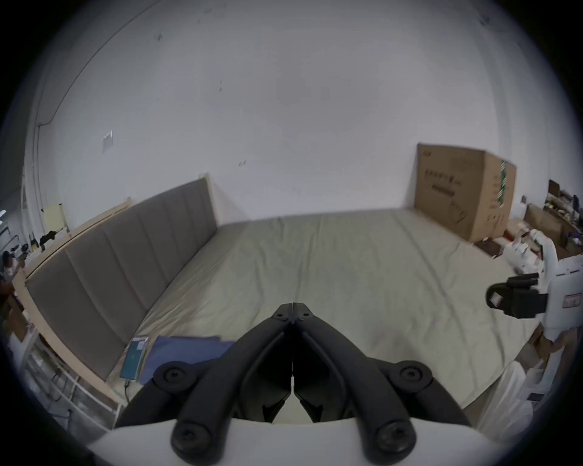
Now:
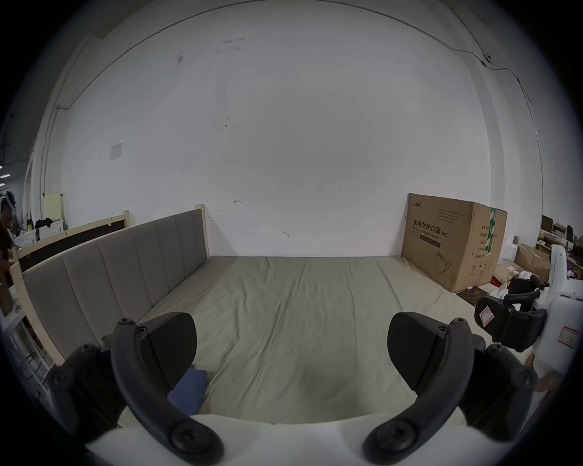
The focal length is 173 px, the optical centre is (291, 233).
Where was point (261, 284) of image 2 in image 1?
[279, 243]
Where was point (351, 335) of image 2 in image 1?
[380, 284]
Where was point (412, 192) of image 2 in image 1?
[421, 141]
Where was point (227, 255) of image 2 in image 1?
[238, 221]
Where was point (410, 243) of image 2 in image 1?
[423, 194]
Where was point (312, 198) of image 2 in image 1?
[320, 152]
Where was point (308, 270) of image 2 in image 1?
[324, 225]
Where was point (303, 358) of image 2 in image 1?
[336, 312]
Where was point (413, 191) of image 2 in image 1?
[422, 141]
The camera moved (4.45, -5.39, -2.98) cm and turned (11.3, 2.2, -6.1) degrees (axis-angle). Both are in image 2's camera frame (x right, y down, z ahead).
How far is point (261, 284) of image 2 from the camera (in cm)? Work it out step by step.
Same point in image 1: (279, 243)
Lens distortion: small
With the camera's turn undone = (279, 243) rotated by (-11.3, -2.2, 6.1) degrees = (269, 276)
Shift in x = 269 − 261 = 8 px, too small to triangulate
Estimated depth ≈ 82.2 cm
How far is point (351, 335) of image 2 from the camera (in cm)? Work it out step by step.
Same point in image 1: (380, 284)
Lens distortion: too large to triangulate
Estimated depth ≈ 49.0 cm
